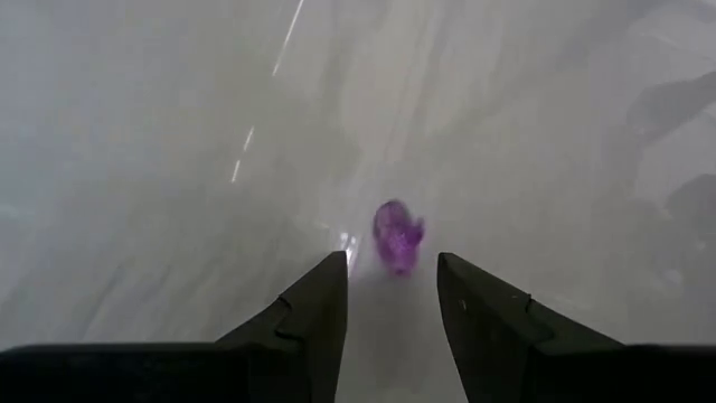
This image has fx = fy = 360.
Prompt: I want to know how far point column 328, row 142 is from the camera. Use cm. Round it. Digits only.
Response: 13

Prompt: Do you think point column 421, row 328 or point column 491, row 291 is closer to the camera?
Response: point column 491, row 291

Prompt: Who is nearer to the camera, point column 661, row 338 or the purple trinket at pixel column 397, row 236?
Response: purple trinket at pixel column 397, row 236

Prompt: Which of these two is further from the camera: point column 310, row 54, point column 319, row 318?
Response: point column 310, row 54

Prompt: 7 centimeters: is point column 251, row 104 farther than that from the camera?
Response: Yes.

